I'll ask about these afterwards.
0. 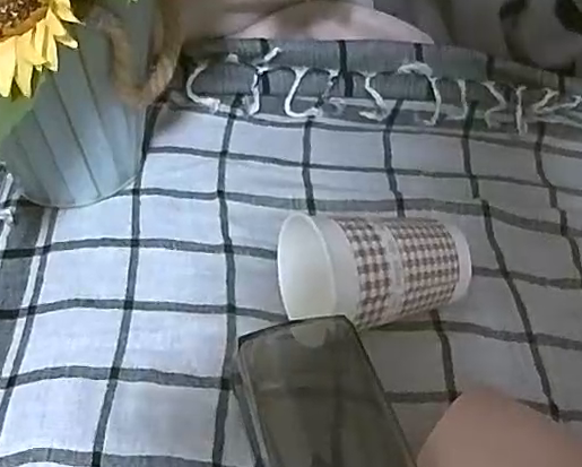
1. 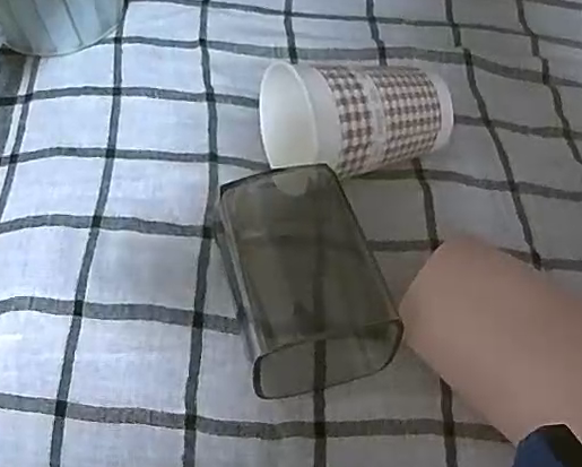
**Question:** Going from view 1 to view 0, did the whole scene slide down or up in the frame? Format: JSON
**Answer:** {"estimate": "down"}

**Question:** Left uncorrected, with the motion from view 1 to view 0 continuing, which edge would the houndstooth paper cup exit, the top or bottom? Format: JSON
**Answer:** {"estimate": "bottom"}

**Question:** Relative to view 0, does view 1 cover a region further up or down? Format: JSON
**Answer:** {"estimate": "down"}

